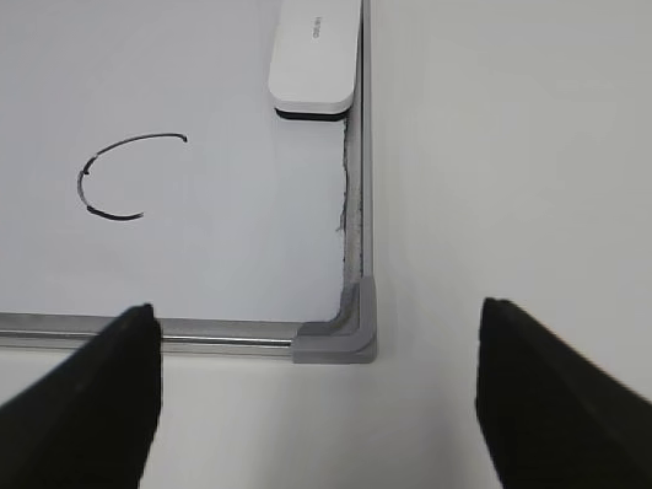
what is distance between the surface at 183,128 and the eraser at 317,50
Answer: Around 0.114 m, point to point.
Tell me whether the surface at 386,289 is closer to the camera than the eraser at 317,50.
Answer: yes
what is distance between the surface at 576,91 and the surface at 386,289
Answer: Close to 0.225 m.
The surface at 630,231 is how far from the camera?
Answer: Close to 0.386 m.
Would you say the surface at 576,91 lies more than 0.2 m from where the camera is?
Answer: yes
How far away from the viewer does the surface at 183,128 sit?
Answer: It's about 0.429 m away.
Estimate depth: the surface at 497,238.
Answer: Around 0.385 m.
